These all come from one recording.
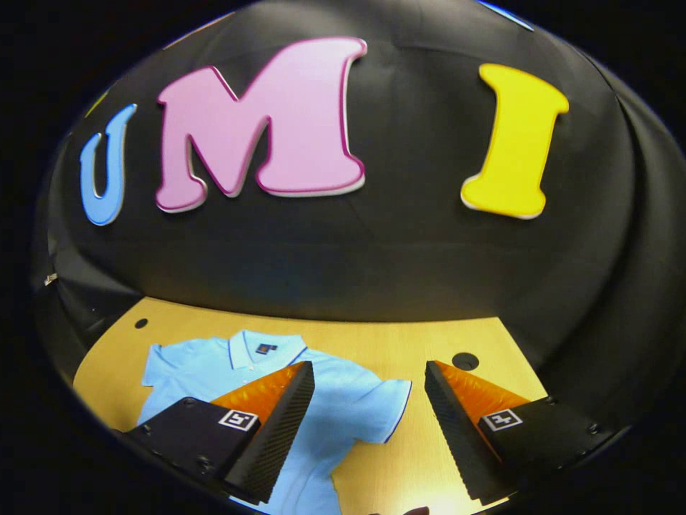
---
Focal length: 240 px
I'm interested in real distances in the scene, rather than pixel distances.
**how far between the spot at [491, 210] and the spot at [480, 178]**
~2.0 in.

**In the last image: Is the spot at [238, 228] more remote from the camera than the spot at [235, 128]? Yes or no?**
Yes.

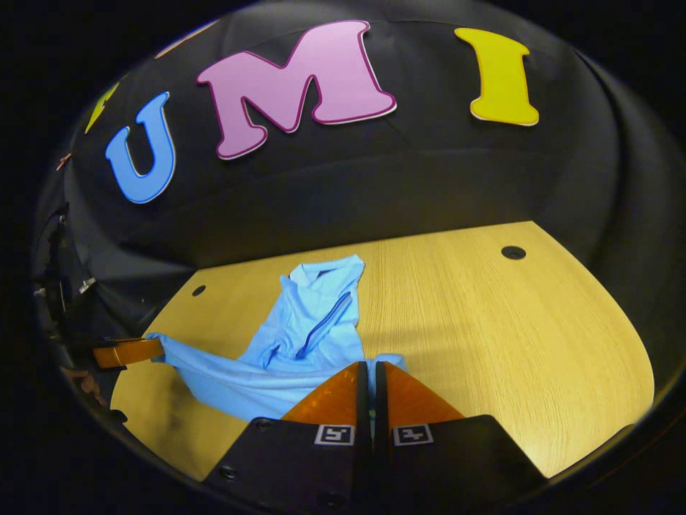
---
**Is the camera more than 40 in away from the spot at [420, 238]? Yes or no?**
No.

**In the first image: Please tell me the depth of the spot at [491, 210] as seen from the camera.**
~9.3 in.

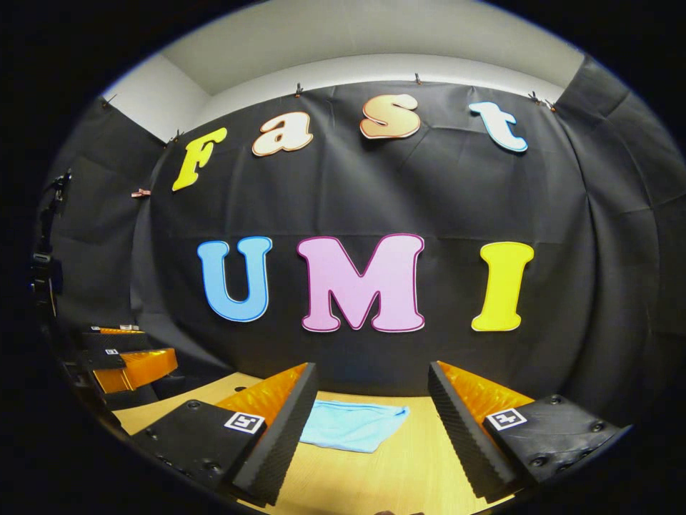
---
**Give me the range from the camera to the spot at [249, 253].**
~27.5 in.

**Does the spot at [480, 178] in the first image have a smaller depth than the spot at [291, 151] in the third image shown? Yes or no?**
Yes.

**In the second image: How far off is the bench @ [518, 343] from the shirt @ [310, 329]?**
~11.6 in.

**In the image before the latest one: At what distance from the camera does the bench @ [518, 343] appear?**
~8.4 in.

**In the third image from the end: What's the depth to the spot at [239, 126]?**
~7.8 in.

